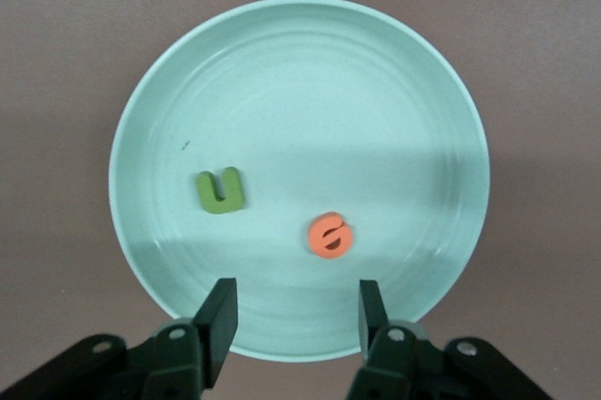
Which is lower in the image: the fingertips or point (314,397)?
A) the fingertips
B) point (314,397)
B)
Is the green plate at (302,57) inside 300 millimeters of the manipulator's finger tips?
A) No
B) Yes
B)
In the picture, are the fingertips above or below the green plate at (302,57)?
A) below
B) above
A)
